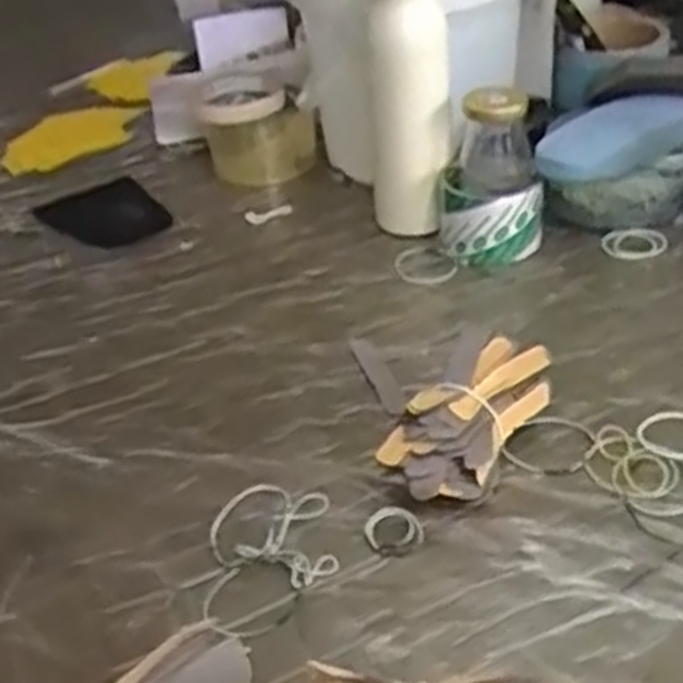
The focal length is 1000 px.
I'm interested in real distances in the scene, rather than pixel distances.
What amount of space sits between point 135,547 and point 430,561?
0.167 m

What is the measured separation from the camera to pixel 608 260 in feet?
2.575

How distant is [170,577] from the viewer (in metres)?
0.549

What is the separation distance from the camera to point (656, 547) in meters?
0.535

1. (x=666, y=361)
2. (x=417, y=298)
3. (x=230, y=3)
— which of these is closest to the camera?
(x=666, y=361)

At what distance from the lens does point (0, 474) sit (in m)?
0.628

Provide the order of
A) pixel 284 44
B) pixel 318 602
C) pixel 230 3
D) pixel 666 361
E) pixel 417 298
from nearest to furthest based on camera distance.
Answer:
pixel 318 602 < pixel 666 361 < pixel 417 298 < pixel 284 44 < pixel 230 3

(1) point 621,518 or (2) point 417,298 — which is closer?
(1) point 621,518

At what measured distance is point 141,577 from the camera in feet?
1.797

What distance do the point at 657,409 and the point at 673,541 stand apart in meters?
0.117

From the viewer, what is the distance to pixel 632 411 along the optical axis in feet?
2.071

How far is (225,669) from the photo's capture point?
1.515ft

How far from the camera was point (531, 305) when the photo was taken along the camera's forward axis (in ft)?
2.458

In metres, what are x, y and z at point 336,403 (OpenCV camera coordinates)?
(-0.003, 0.041, 0.667)

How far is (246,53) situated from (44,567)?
2.169ft

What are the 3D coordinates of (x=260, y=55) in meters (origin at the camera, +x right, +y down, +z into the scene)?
(-0.084, -0.298, 1.044)

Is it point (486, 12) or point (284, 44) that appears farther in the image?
point (284, 44)

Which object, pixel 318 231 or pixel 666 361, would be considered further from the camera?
pixel 318 231

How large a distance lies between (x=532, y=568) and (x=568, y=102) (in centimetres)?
51.3

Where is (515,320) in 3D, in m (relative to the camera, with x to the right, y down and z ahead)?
(0.127, -0.015, 0.732)

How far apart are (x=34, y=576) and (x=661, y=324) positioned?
451 mm

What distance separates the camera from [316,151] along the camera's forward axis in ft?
3.197
